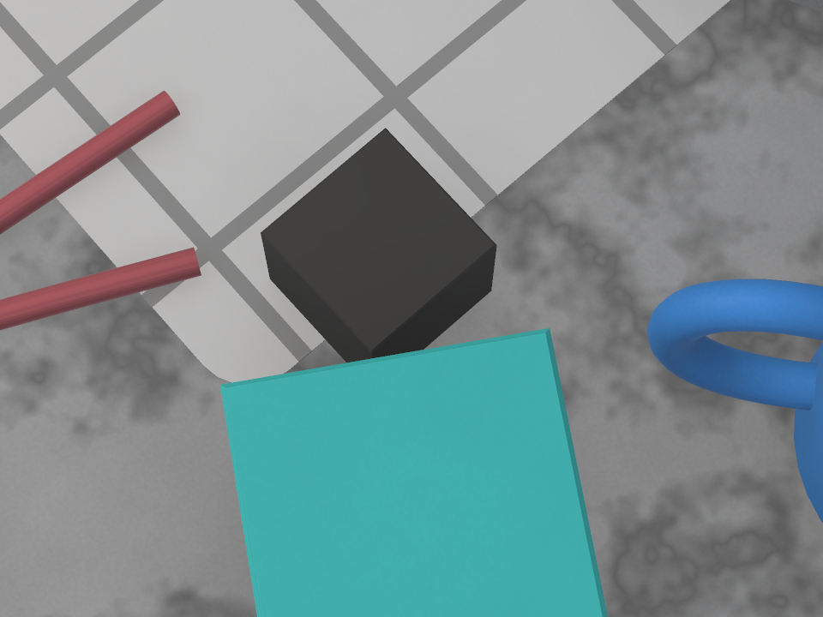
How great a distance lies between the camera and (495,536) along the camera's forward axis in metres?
0.431

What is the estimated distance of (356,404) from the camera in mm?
438

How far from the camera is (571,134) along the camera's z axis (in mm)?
520

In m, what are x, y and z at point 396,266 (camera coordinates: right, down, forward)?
(-0.003, -0.008, 0.475)

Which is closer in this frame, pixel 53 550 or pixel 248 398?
pixel 248 398

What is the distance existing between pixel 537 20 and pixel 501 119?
0.083ft

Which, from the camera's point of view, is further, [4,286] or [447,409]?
[4,286]

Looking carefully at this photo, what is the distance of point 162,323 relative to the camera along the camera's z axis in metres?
0.508

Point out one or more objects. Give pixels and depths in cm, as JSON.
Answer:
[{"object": "block", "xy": [379, 254], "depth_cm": 47.6}]

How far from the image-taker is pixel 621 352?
0.506 meters

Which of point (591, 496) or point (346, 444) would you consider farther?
point (591, 496)

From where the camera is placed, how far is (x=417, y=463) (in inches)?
17.12

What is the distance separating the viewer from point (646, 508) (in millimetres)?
497

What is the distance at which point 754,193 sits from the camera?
1.693 ft

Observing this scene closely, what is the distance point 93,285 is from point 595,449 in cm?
11.3

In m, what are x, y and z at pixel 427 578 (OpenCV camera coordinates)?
(0.003, 0.050, 0.429)

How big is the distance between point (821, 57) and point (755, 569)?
118 millimetres
